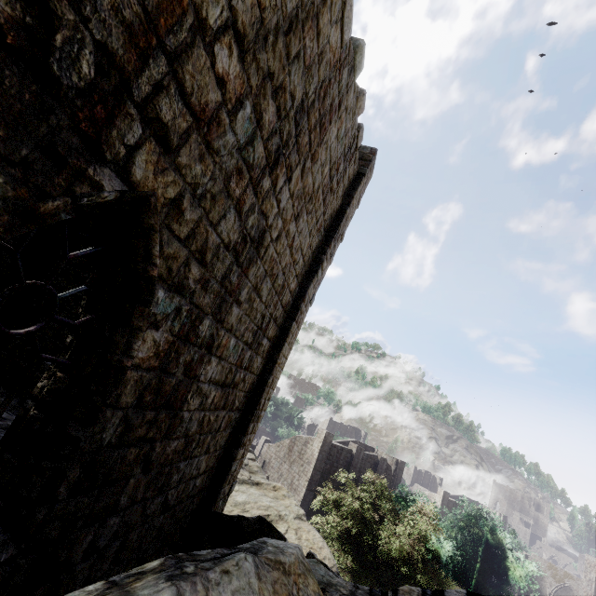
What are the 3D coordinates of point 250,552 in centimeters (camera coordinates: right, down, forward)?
(-32, 174, 204)

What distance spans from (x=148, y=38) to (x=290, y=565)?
386 centimetres

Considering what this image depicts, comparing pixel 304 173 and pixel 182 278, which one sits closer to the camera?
pixel 182 278

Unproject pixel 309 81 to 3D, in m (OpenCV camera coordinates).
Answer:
(0.19, -3.45, 4.75)

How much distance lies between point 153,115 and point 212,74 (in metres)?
0.85

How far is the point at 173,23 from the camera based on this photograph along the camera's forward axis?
7.50 ft

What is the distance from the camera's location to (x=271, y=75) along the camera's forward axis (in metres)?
3.74

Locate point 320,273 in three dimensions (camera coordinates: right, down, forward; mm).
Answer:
(737, -797, 9625)

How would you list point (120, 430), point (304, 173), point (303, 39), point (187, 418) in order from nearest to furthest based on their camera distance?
1. point (120, 430)
2. point (303, 39)
3. point (187, 418)
4. point (304, 173)

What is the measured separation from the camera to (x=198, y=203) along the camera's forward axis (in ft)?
11.1

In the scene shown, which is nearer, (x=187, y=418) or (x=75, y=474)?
(x=75, y=474)

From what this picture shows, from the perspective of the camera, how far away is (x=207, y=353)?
4848 millimetres

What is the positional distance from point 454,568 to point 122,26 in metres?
44.4

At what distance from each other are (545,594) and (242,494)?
71.7 m

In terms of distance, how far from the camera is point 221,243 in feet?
13.5

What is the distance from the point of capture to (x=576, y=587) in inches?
1882

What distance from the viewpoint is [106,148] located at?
217 centimetres

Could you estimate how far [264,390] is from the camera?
8.12 m

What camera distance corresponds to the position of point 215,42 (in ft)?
8.94

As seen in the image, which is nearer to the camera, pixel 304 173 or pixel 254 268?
pixel 254 268

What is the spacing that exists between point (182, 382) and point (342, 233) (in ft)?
25.5

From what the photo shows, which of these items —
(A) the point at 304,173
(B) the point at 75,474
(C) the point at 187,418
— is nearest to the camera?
(B) the point at 75,474

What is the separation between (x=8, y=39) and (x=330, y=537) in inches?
1217
